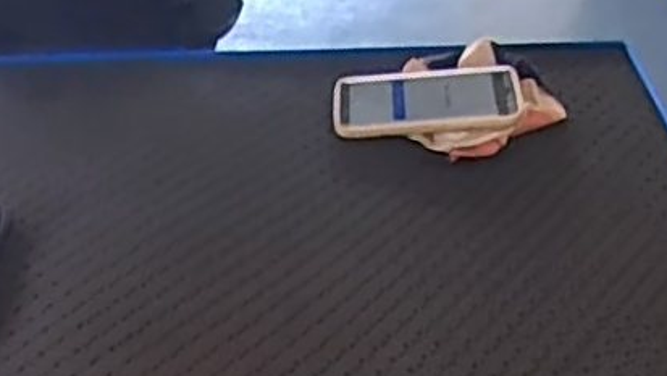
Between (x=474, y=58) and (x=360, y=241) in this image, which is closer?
(x=360, y=241)

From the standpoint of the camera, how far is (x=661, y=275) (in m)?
0.757

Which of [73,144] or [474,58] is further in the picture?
[474,58]

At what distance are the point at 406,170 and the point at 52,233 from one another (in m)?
0.295

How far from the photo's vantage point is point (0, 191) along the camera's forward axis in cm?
81.7

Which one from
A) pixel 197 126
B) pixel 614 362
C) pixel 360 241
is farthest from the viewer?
pixel 197 126

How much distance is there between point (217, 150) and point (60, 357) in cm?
24.6

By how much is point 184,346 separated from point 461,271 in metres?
0.219

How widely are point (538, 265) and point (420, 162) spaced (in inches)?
6.05

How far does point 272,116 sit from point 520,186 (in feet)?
0.758

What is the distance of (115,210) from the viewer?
790 millimetres

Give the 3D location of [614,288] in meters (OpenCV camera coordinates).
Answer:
(0.215, 0.077, 0.745)

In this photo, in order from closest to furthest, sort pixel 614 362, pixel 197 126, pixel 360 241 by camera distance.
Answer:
pixel 614 362
pixel 360 241
pixel 197 126

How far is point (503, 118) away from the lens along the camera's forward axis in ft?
2.861

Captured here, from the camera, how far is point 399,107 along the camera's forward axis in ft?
2.924

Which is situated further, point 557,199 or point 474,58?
point 474,58

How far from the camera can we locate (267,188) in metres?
0.828

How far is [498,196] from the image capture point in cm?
82.9

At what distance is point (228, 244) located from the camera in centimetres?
76.8

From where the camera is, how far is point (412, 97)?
0.899 metres

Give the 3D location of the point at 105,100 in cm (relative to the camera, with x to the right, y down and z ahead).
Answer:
(-20.2, -7.7, 89.5)

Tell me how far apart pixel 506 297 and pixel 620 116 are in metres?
0.273

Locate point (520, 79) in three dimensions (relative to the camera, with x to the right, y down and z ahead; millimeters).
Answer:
(178, -103, 930)
